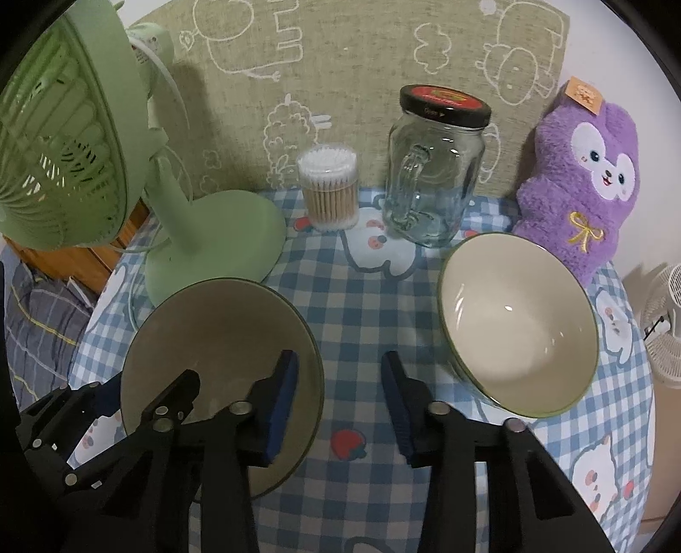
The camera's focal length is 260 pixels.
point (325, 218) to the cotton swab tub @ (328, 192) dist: 35mm
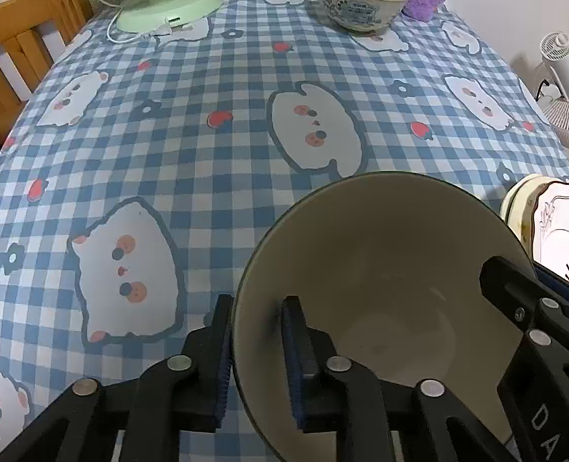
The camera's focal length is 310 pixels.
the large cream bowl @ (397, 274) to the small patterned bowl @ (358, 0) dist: 308mm
